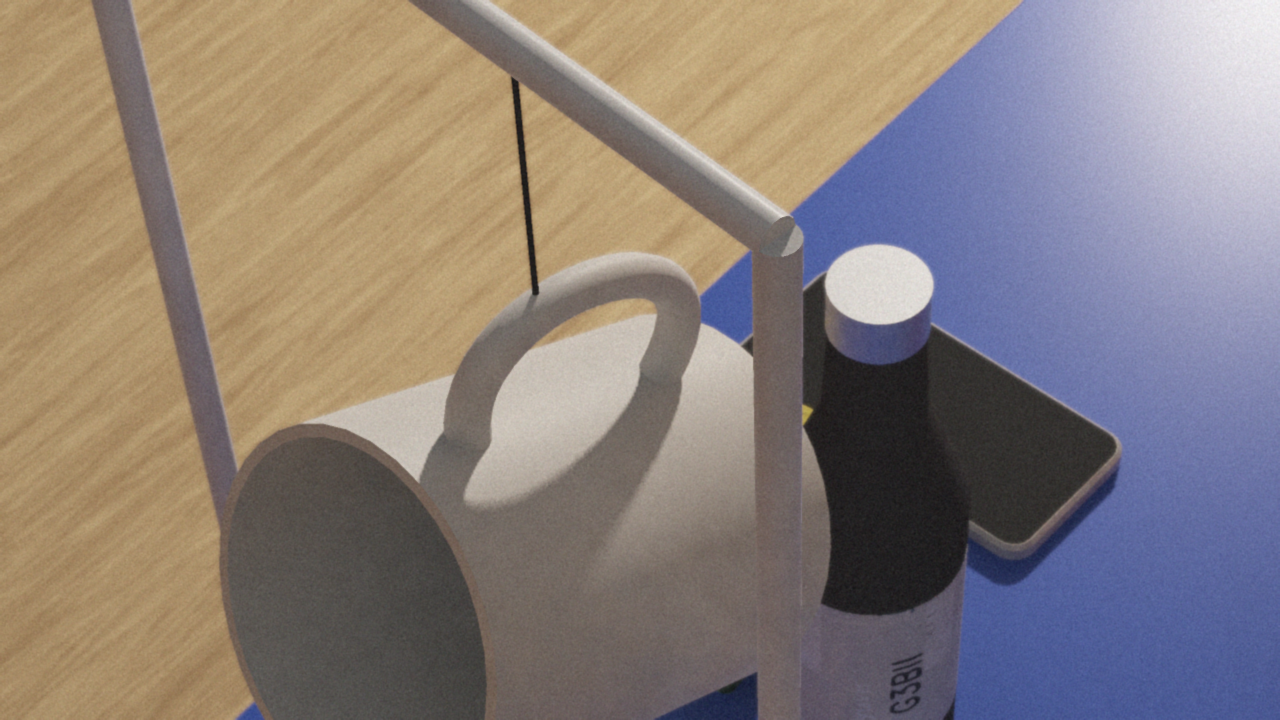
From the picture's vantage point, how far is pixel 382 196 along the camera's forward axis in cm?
238.4

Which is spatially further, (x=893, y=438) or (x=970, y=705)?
(x=970, y=705)

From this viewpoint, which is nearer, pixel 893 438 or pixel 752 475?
pixel 752 475

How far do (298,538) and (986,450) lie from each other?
1.477 ft

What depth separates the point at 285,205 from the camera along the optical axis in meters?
2.381

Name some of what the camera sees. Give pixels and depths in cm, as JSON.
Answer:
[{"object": "bottle", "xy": [885, 504], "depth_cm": 84.8}]

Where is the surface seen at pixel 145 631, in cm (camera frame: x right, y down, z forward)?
(-36.0, 19.7, 210.3)

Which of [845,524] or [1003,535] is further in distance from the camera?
[1003,535]

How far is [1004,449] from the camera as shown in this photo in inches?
41.48

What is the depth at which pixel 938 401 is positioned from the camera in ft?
3.509

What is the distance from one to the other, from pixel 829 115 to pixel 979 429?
1386 millimetres

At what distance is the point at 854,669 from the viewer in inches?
35.38

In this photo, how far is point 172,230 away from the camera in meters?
0.731

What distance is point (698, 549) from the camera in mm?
623

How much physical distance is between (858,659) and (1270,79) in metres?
0.406

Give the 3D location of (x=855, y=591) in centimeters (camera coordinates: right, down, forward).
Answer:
(6.5, 7.0, 86.8)

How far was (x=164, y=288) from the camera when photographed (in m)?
0.748

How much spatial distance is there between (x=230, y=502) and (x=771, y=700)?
127 mm
